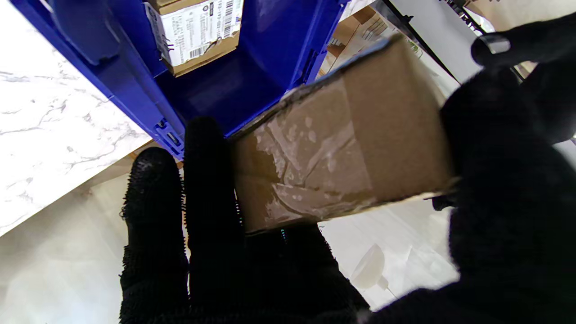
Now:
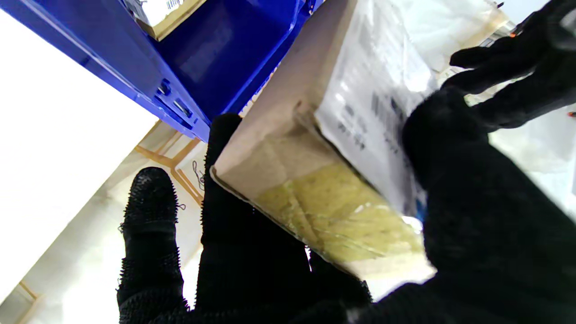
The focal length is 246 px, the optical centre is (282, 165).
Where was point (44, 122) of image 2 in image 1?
[60, 116]
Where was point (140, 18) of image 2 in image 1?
[166, 58]
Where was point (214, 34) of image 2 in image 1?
[224, 81]
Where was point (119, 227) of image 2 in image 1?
[89, 224]
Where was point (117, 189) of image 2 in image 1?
[100, 187]
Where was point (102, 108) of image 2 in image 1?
[113, 116]
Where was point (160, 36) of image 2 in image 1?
[178, 74]
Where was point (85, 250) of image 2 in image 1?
[50, 238]
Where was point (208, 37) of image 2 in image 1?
[218, 81]
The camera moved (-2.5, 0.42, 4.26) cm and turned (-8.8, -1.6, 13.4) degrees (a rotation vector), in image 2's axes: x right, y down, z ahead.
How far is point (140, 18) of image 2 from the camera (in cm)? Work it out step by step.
Match in image 1: (166, 58)
Lens distortion: small
Corrected for the turn = (166, 58) rotated by (8.8, 1.6, -13.4) degrees = (139, 44)
Parallax in y = 44 − 18 = 26 px
Pixels from centre = 44 − 165 = -121 px
Depth = (focal length × move down − pixels from centre × move ahead) / parallax = (246 × 0.42 − (-121) × 4.26) / 26 = (103.32 − (-515.46)) / 26 = 618.78 / 26 = 23.8 cm
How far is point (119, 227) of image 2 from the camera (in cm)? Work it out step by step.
Match in image 1: (89, 224)
Lens distortion: small
Corrected for the turn = (89, 224) rotated by (8.8, 1.6, -13.4) degrees = (120, 224)
Parallax in y = 224 − 227 = -3 px, too small to triangulate
Estimated depth ≈ 54.2 cm
